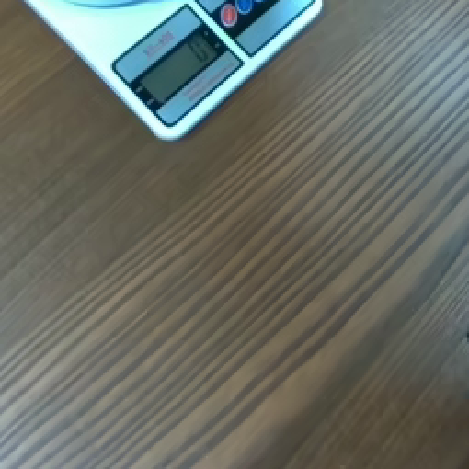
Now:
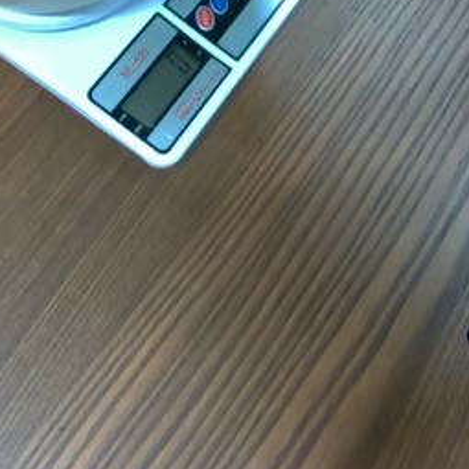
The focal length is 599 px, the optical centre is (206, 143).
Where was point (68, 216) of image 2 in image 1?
[78, 167]
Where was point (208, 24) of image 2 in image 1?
[230, 21]
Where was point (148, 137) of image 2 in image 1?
[157, 110]
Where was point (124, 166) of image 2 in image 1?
[134, 133]
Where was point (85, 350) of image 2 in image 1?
[70, 284]
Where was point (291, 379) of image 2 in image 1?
[246, 347]
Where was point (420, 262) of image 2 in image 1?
[388, 266]
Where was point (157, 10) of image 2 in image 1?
[187, 1]
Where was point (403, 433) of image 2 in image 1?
[341, 416]
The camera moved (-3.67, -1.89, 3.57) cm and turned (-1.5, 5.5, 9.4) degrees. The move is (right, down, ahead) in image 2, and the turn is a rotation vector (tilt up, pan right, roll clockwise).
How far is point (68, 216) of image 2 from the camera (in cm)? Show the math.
In image 1: (78, 167)
Lens distortion: small
With the camera's turn undone = (78, 167) rotated by (1.5, -5.5, -9.4) degrees = (21, 178)
Disparity in x = 21 - 68 = -47 px
Pixels from centre = 21 - 206 = -185 px
Depth = (focal length × move right - pixels from centre × move ahead) / disparity = (599 × (-3.67) - (-185) × 3.57) / (-47) = (-2198.33 - (-660.45)) / (-47) = -1537.88 / (-47) = 32.7 cm
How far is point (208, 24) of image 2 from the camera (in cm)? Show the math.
In image 1: (230, 21)
Lens distortion: small
With the camera's turn undone = (230, 21) rotated by (1.5, -5.5, -9.4) degrees = (151, 7)
Disparity in x = 151 - 208 = -57 px
Pixels from centre = 151 - 206 = -55 px
Depth = (focal length × move right - pixels from centre × move ahead) / disparity = (599 × (-3.67) - (-55) × 3.57) / (-57) = (-2198.33 - (-196.35)) / (-57) = -2001.98 / (-57) = 35.1 cm
